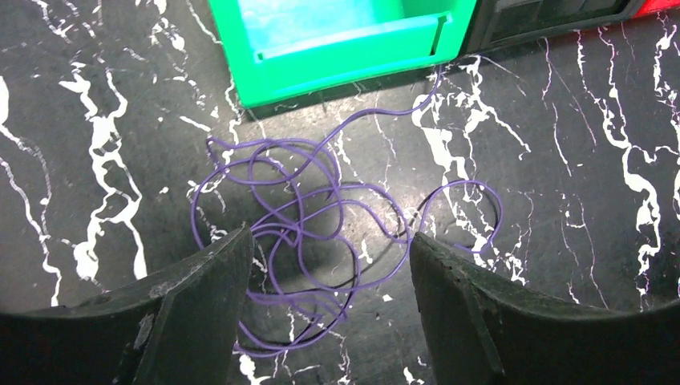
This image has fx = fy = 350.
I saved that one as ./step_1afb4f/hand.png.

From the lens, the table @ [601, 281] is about 26 cm away.
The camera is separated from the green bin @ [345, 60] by 17 cm.
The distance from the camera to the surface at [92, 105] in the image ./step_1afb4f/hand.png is 18 cm.
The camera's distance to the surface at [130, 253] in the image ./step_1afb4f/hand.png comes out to 19 cm.
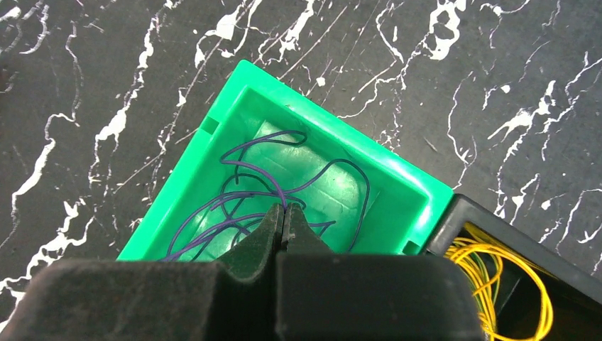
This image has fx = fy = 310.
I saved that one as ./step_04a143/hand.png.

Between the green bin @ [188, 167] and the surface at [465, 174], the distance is 19 cm.
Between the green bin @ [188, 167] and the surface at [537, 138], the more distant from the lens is the surface at [537, 138].
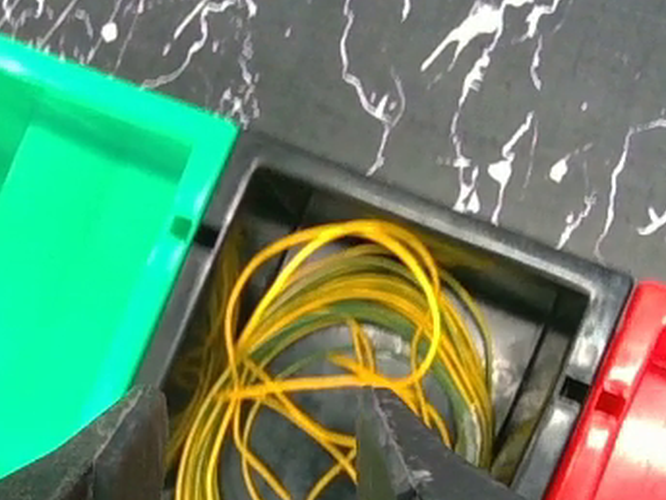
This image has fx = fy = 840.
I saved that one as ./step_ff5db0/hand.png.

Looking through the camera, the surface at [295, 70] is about 34 cm away.
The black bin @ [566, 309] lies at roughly 25 cm from the camera.
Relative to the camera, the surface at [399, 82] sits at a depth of 33 cm.
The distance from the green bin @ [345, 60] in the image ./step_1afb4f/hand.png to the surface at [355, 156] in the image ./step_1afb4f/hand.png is 6 cm.
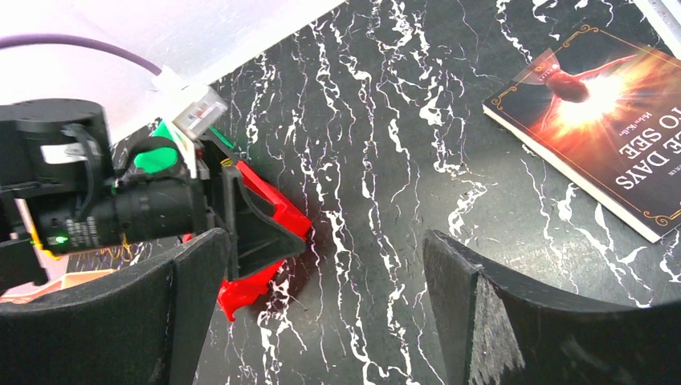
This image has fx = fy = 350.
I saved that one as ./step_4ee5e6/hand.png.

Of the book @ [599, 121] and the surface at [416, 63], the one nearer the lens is the book @ [599, 121].
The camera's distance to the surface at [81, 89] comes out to 74 cm.
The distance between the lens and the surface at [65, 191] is 25 cm.
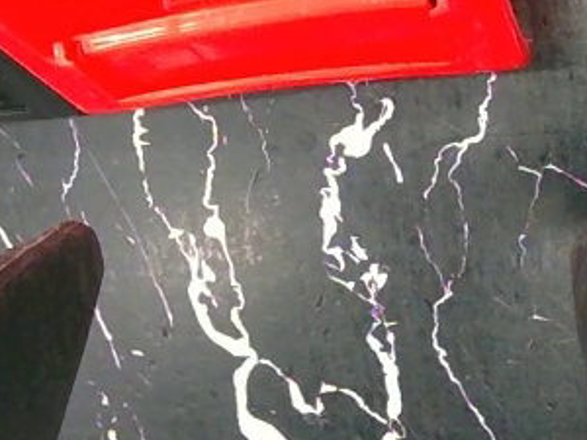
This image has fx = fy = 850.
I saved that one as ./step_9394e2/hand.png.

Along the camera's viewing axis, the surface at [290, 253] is 25 cm out.
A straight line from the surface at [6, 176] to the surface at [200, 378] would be 10 cm long.
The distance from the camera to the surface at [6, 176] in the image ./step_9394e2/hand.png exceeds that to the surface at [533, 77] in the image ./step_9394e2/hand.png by 10 cm.
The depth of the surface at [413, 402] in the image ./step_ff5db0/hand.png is 30 cm.
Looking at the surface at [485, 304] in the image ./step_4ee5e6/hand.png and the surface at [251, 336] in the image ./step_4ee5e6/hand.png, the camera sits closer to the surface at [485, 304] in the image ./step_4ee5e6/hand.png.
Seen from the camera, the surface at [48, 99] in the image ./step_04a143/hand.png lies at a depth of 22 cm.
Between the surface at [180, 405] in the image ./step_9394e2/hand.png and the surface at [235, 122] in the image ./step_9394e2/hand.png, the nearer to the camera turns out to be the surface at [235, 122] in the image ./step_9394e2/hand.png.
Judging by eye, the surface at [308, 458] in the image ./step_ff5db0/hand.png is 30 cm from the camera.
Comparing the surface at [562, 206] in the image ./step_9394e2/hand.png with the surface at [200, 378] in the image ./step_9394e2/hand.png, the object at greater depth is the surface at [200, 378] in the image ./step_9394e2/hand.png.
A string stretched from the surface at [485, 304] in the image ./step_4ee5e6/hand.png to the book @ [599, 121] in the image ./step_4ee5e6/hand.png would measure 35 cm.
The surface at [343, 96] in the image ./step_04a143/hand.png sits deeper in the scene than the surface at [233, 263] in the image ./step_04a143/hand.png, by 15 cm.
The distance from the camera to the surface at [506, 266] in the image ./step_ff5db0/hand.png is 24 cm.
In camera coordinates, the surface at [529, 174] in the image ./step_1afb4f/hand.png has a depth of 24 cm.
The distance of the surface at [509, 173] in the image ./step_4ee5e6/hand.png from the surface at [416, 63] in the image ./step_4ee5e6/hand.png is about 21 cm.
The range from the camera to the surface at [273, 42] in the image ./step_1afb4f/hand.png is 19 cm.
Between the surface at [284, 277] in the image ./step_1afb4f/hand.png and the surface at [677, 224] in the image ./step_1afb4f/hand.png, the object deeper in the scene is the surface at [677, 224] in the image ./step_1afb4f/hand.png.
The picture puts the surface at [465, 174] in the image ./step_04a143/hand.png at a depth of 22 cm.
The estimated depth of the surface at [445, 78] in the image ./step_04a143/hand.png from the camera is 22 cm.
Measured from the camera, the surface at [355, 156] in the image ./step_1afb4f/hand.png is 21 cm away.
